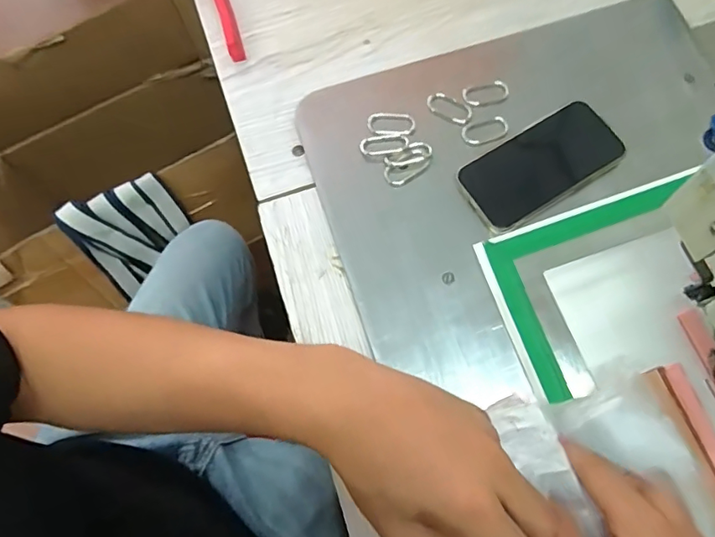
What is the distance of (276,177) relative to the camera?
490 mm

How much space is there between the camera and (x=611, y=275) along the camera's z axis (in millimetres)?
423

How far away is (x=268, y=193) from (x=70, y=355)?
214 millimetres

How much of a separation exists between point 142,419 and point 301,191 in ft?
0.758

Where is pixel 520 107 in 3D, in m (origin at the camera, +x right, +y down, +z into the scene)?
(0.153, -0.151, 0.482)

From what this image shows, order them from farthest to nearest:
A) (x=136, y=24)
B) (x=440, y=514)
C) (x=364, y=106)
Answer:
(x=136, y=24) → (x=364, y=106) → (x=440, y=514)

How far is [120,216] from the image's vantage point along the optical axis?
84.8cm

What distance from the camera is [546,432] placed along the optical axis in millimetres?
338

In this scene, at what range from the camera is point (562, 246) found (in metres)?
0.435

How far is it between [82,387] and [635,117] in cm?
48.5

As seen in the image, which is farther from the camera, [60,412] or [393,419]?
[60,412]

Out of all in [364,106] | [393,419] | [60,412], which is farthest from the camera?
[364,106]

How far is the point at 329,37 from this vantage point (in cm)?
54.0

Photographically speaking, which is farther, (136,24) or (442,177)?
(136,24)

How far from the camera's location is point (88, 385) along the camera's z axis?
335mm

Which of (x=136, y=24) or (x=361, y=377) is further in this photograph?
(x=136, y=24)

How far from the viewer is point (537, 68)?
1.626 ft

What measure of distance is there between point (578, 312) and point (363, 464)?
239mm

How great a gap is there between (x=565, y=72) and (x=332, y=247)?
279 millimetres

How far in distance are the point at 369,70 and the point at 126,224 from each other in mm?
511

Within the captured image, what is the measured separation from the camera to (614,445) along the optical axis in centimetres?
33.2

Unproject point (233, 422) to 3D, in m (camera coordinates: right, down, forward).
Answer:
(-0.071, 0.089, 0.311)

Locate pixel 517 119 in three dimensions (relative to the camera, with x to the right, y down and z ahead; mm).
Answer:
(149, -139, 476)
